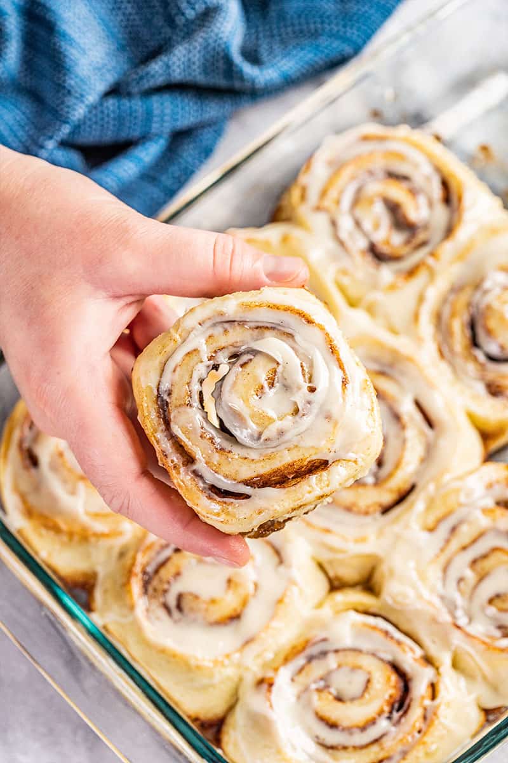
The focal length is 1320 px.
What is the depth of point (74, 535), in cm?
44.7
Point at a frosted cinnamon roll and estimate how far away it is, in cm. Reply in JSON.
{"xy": [401, 458], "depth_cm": 44.6}
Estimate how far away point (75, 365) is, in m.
0.382
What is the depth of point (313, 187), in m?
0.479
